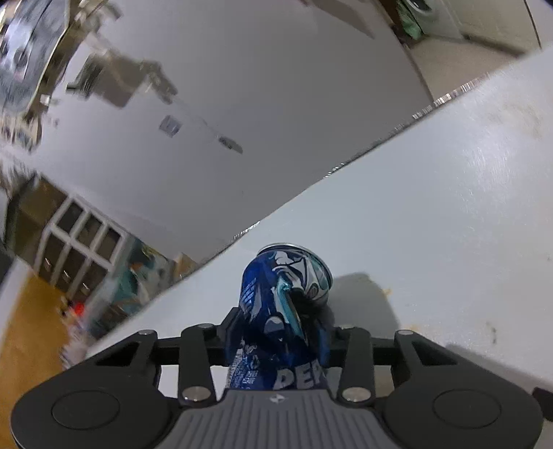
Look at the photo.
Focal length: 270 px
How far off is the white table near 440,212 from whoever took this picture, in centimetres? 16.0 cm
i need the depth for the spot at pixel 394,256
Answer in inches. 6.7 in
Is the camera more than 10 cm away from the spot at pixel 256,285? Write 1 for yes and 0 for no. 1
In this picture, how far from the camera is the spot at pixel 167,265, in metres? 1.062 m
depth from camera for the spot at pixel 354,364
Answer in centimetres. 7.1 cm
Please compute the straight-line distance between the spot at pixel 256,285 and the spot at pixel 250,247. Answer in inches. 6.0 in
